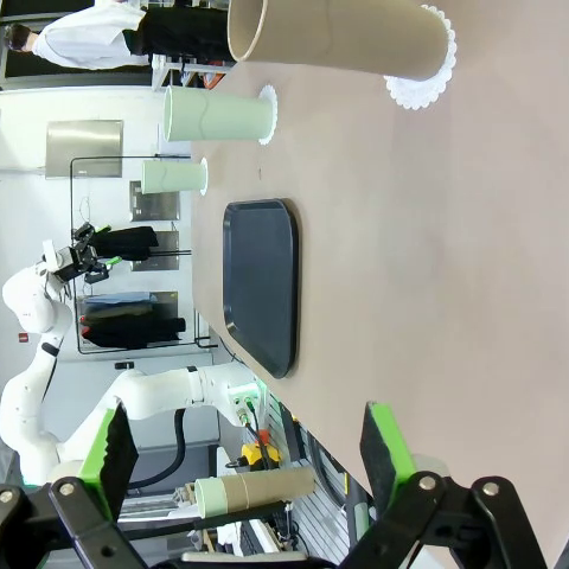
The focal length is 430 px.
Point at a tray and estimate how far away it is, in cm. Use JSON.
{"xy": [262, 286], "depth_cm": 70.3}
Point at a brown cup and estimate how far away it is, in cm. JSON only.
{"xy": [343, 36], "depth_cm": 24.4}
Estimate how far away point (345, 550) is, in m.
0.747
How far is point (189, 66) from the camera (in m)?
2.872
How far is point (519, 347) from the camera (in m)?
0.243
